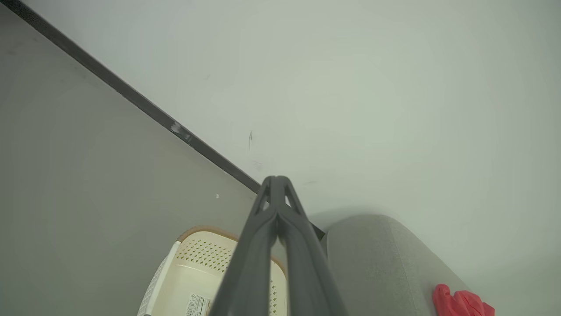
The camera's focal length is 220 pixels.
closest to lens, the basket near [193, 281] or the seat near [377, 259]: the basket
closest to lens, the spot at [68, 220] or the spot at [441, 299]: the spot at [68, 220]
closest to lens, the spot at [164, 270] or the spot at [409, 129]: the spot at [164, 270]
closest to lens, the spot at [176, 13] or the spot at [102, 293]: the spot at [102, 293]
